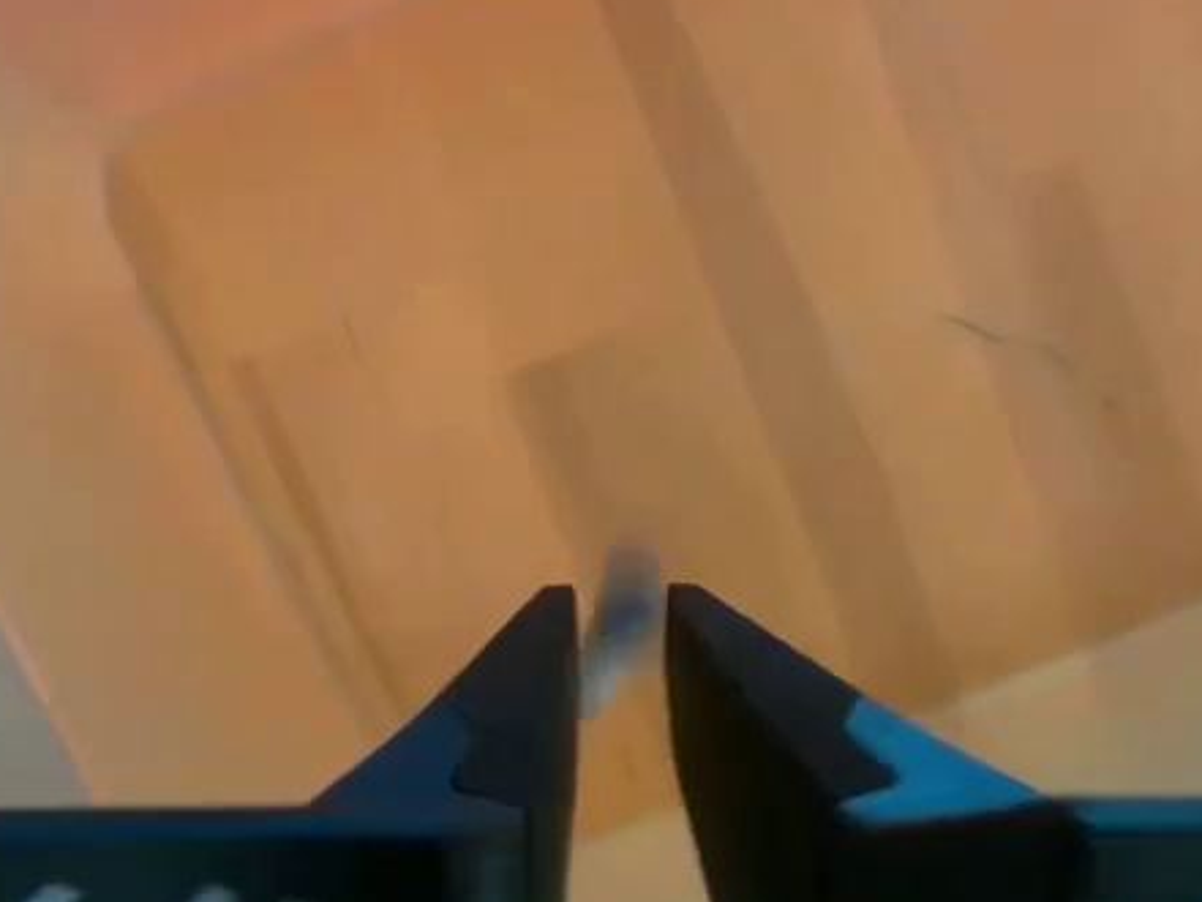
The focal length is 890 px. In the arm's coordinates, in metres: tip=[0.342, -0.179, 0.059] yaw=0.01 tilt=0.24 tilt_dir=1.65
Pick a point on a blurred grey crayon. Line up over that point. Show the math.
Blurred grey crayon: at (617, 619)
Spot straight below the gripper: (608, 525)
Error right in the image ≈ 0.002 m
Error up in the image ≈ -0.020 m
Image right, in the arm's axes = (cos(yaw), sin(yaw)) = (cos(0.01), sin(0.01)) = (1.000, 0.010)
Image up, in the arm's axes = (-sin(yaw), cos(yaw)) = (-0.010, 1.000)
Move = error right * image right + error up * image up = 0.002 * (1.000, 0.010) + (-0.020) * (-0.010, 1.000) = (0.002, -0.020) m
Goal = tip + move = (0.342, -0.179) + (0.002, -0.020) = (0.344, -0.199) m
Distance to move = sqrt(0.002^2 + (-0.020)^2) = 0.02010 m
Lined up to begin with (within 0.02 m)? 0.02010 >= 0.02, so no
